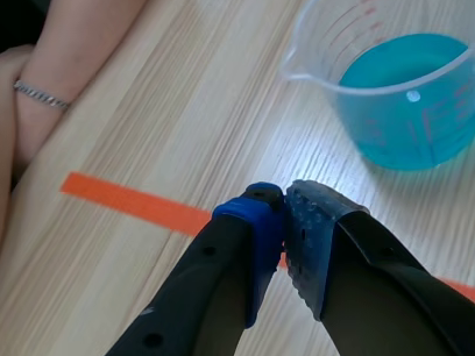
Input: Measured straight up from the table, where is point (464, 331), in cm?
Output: 15.9 cm
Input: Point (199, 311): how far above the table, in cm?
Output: 17.2 cm
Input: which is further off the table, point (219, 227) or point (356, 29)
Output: Point (219, 227)
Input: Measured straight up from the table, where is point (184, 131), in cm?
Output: 0.0 cm
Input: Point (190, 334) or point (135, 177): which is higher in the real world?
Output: Point (190, 334)
